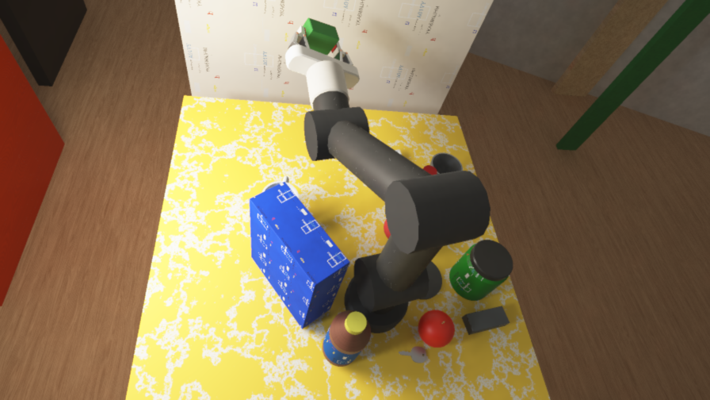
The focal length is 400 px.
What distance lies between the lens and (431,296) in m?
0.786

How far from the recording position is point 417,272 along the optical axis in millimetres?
570

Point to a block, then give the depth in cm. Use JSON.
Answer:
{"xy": [321, 36], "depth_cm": 80.0}

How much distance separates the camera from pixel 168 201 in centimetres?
79.5

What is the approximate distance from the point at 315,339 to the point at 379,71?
2.400ft

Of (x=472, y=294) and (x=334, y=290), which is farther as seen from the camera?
(x=472, y=294)

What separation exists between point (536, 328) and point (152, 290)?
1.681m

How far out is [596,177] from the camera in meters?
2.469

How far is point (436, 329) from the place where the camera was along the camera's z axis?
0.695m

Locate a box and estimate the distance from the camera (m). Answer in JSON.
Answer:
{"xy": [485, 320], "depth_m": 0.761}

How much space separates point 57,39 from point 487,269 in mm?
2438

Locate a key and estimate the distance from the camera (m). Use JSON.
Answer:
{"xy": [416, 354], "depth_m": 0.719}

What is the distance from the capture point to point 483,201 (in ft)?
1.537

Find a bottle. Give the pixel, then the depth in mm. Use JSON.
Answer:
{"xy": [346, 338], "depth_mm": 595}

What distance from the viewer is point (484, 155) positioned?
7.818 ft

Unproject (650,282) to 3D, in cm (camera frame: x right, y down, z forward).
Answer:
(154.0, 43.1, 209.4)

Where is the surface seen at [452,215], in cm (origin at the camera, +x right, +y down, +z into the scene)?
(10.9, 1.7, 45.3)

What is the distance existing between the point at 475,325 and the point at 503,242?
1.409 m

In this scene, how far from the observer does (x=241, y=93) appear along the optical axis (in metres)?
1.121

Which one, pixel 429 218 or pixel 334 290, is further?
pixel 334 290

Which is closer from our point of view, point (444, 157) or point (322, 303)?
point (322, 303)
